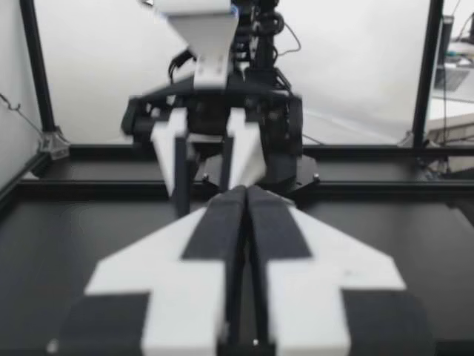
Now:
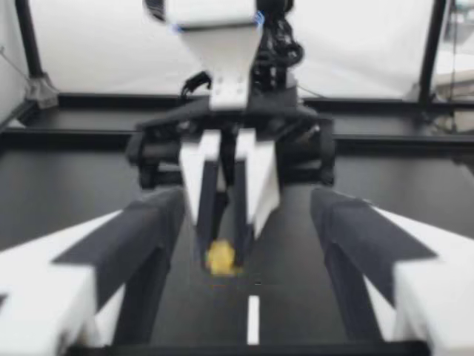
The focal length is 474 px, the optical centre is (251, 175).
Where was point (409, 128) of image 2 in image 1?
[405, 174]
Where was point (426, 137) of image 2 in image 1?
[421, 182]
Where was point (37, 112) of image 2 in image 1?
[49, 164]
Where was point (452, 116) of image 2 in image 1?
[446, 161]
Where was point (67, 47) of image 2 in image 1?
[78, 102]
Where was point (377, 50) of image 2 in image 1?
[372, 100]
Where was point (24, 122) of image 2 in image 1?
[37, 174]
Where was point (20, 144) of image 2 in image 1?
[33, 196]
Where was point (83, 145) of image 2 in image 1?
[93, 196]
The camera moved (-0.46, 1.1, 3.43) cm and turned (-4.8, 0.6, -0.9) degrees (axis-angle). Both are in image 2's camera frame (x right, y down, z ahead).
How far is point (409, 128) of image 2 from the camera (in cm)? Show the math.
Same point in image 1: (405, 174)
Lens distortion: small
Without the rotation = (405, 174) rotated by (4.8, -0.6, 0.9) degrees = (400, 137)
Parallax in x = 400 - 409 = -9 px, too small to triangulate
Estimated depth ≈ 80.5 cm
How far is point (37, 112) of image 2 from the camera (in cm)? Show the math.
Same point in image 1: (49, 164)
Lens distortion: small
Without the rotation = (49, 164) rotated by (4.8, -0.6, 0.9) degrees = (42, 121)
Parallax in y = 121 - 112 = 9 px, too small to triangulate
Estimated depth ≈ 85.6 cm
